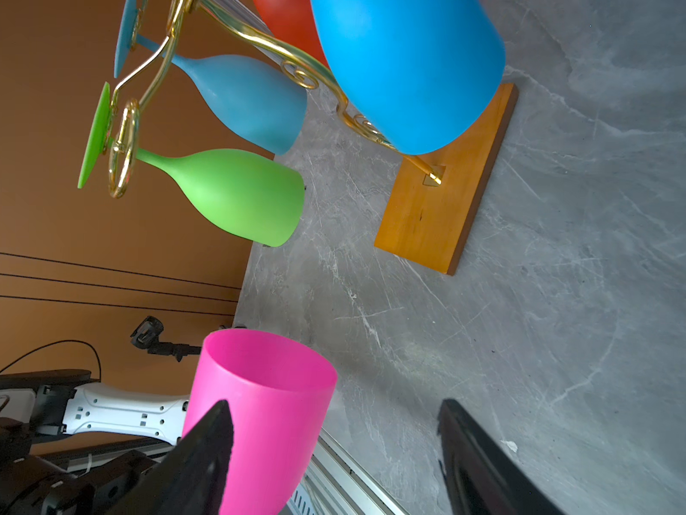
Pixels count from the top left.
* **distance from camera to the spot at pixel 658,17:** 259 mm
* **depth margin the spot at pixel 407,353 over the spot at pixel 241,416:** 218 mm
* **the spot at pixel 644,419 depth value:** 226 mm
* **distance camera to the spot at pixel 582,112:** 287 mm
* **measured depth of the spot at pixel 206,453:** 74 mm
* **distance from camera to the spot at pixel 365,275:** 449 mm
